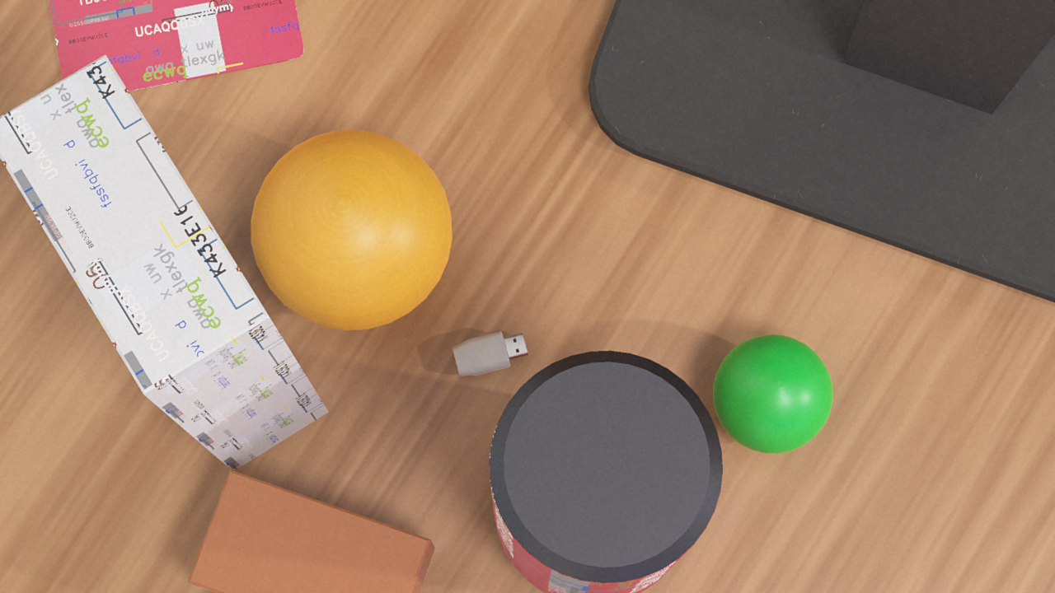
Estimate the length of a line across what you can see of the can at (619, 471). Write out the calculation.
Real span ≈ 6.5 cm
Edge pixels: (489, 471), (722, 471)
Span in pixels = 722 - 489 = 233 px
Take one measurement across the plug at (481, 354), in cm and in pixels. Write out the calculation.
Real span ≈ 2.4 cm
Edge pixels: (456, 361), (525, 343)
Span in pixels = √((525 - 456)² + (361 - 343)²) = 71 px
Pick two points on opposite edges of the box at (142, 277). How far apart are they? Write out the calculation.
Real span ≈ 3.8 cm
Edge pixels: (92, 309), (215, 232)
Span in pixels = √((215 - 92)² + (309 - 232)²) = 145 px
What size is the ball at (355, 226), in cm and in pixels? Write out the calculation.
Real span ≈ 6.5 cm
Edge pixels: (262, 276), (439, 183)
Span in pixels = √((439 - 262)² + (276 - 183)²) = 200 px
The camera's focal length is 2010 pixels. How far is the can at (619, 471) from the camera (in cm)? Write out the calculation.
Depth = focal length · real span / span in pixels = 2010 · 6.5 / 233 = 56.1 cm
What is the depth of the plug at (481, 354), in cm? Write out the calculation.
Depth = focal length · real span / span in pixels = 2010 · 2.4 / 71 = 67.9 cm
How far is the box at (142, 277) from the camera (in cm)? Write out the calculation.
Depth = focal length · real span / span in pixels = 2010 · 3.8 / 145 = 52.7 cm
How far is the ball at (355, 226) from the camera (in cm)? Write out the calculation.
Depth = focal length · real span / span in pixels = 2010 · 6.5 / 200 = 65.3 cm
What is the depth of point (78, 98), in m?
0.539
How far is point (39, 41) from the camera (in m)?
0.718
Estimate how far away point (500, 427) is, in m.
0.570
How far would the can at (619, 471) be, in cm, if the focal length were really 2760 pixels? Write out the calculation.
Depth = focal length · real span / span in pixels = 2760 · 6.5 / 233 = 77.0 cm
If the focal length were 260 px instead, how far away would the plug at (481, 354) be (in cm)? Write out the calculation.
Depth = focal length · real span / span in pixels = 260 · 2.4 / 71 = 8.8 cm
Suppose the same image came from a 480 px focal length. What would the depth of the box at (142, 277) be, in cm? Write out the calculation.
Depth = focal length · real span / span in pixels = 480 · 3.8 / 145 = 12.6 cm
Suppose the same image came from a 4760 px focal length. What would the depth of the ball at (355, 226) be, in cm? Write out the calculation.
Depth = focal length · real span / span in pixels = 4760 · 6.5 / 200 = 154.7 cm
